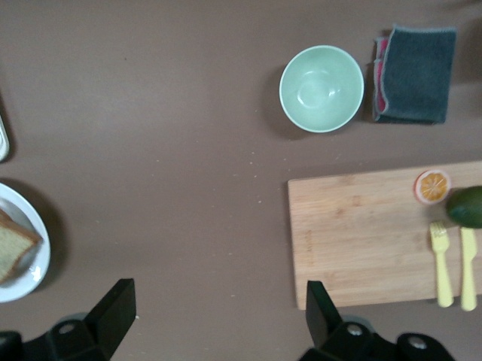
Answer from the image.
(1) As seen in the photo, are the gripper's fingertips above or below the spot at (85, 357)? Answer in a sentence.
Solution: The gripper's fingertips appear above the spot at (85, 357) in the photo.
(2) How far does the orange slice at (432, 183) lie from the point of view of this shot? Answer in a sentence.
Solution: From where the picture was taken, the orange slice at (432, 183) is about 467 millimetres away.
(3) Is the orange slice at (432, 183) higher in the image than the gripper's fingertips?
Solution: Yes.
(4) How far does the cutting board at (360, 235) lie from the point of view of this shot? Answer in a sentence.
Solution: From where the picture was taken, the cutting board at (360, 235) is about 490 millimetres away.
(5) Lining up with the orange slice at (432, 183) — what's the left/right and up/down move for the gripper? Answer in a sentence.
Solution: In the wrist camera view, aligning the jaws with the orange slice at (432, 183) takes a move of 321 millimetres right and 21 millimetres up.
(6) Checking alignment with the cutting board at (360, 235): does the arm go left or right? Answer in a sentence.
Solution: Relative to the gripper, the cutting board at (360, 235) is on the right.
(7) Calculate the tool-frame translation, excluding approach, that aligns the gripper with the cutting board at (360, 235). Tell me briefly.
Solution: It's 212 millimetres right and 68 millimetres down.
